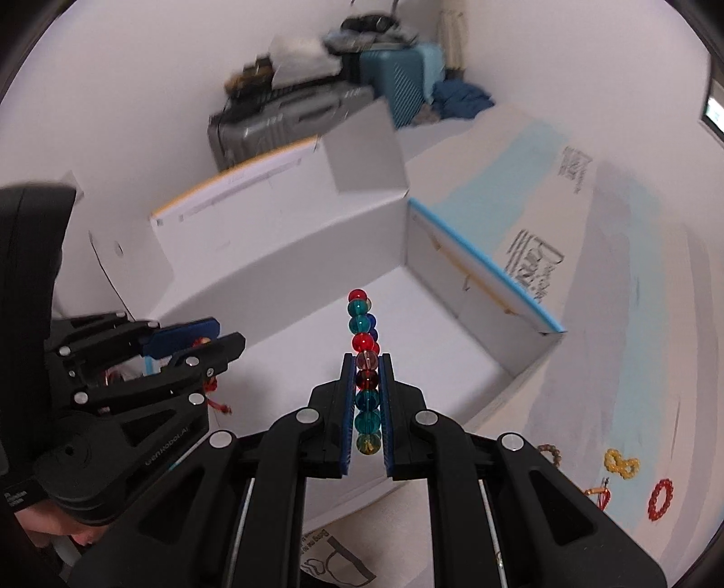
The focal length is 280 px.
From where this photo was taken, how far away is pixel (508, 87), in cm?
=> Close to 75 cm.
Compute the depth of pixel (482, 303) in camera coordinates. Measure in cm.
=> 28 cm.
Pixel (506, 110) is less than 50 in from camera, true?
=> yes
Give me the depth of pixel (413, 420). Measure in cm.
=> Somewhere near 7 cm.
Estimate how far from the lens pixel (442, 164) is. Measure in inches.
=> Around 24 in.
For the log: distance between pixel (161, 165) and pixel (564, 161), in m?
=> It's about 1.19 m.
